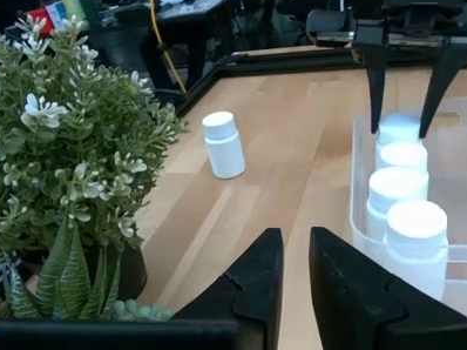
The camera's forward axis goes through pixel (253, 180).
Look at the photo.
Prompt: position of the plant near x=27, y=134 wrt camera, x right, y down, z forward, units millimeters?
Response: (-125, -25, 210)

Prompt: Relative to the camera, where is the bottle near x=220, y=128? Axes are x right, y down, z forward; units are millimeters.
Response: (-37, -58, 432)

